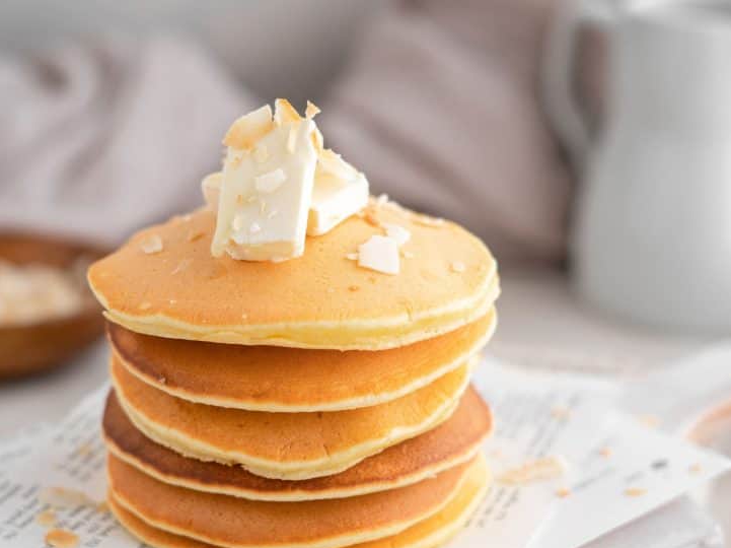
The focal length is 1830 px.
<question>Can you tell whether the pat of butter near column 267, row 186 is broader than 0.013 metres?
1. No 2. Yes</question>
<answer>2</answer>
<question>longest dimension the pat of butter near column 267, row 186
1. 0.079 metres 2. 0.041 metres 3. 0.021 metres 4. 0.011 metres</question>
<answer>2</answer>
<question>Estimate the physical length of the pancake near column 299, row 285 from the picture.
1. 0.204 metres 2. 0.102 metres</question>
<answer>2</answer>
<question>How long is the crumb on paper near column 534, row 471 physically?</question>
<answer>0.020 metres.</answer>
